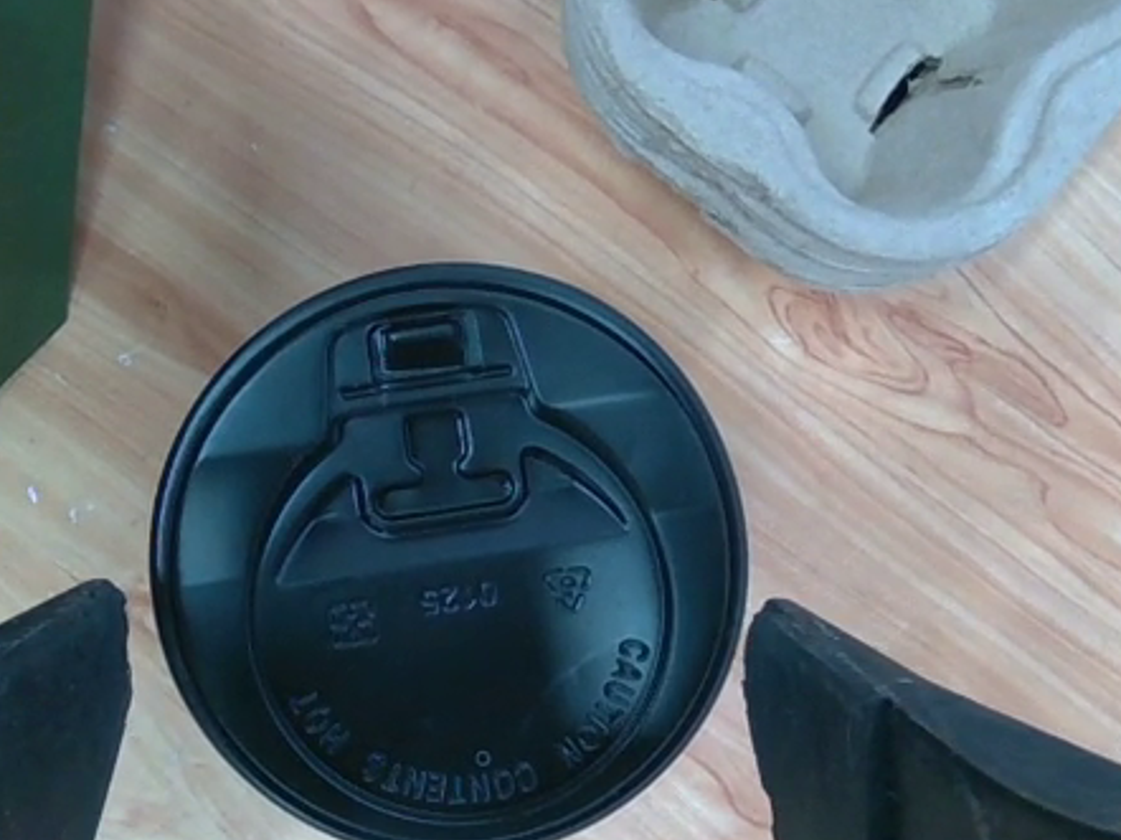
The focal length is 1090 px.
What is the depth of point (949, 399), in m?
0.276
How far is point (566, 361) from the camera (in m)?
0.152
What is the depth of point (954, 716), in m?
0.099
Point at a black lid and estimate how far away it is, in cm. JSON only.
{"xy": [447, 513], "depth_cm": 15.1}
